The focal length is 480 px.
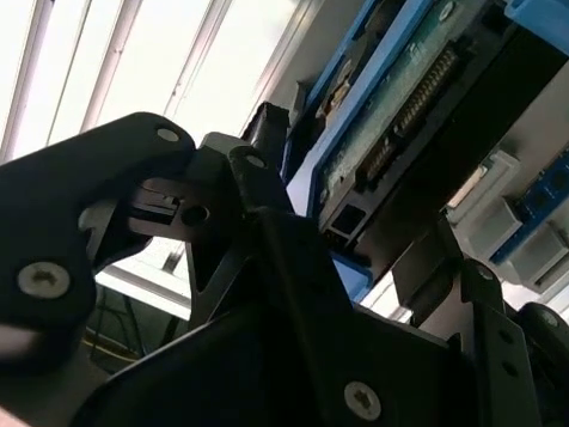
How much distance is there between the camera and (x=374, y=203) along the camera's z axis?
0.114 metres

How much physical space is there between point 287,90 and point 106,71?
0.101m

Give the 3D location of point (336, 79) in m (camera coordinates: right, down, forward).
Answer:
(0.021, -0.055, 0.192)

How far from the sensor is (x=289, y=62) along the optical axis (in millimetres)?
248

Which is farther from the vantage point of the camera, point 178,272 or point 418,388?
point 178,272

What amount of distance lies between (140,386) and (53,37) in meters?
0.251

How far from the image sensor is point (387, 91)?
0.398 feet

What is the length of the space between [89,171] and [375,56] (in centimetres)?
9.3

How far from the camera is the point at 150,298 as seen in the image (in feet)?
1.162

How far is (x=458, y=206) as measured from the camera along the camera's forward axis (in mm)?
270

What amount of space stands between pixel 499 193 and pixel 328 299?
0.220m

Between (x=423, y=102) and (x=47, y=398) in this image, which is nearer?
(x=47, y=398)

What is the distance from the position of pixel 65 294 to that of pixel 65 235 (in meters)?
0.011

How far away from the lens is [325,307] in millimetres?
77

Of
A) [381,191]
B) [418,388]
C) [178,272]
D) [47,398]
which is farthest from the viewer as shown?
[178,272]

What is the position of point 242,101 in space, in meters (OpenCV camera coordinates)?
(-0.024, -0.063, 0.267)

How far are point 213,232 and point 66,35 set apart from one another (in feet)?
0.678

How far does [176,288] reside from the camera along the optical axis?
0.349 meters

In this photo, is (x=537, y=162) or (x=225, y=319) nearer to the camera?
(x=225, y=319)

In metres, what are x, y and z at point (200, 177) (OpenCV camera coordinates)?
(-0.018, -0.008, 0.102)

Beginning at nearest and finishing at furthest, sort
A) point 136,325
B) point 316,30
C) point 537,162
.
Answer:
point 316,30
point 537,162
point 136,325

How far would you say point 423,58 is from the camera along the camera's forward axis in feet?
0.348

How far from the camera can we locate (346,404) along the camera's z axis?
0.063 metres
